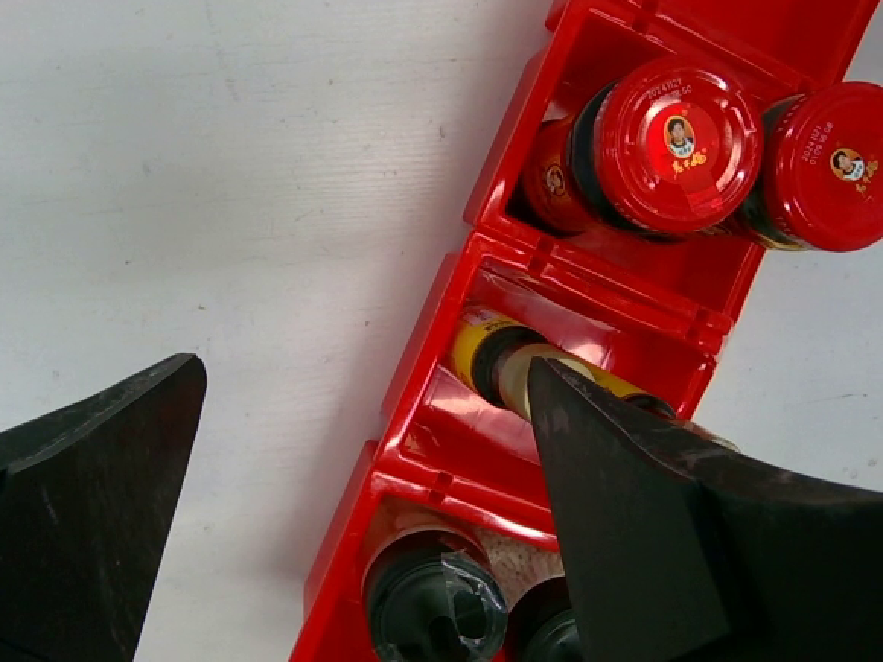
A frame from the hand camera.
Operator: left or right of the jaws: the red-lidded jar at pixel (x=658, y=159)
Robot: That's right.
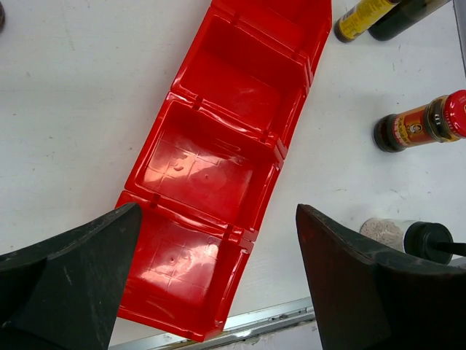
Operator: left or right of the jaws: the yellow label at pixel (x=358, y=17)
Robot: That's right.
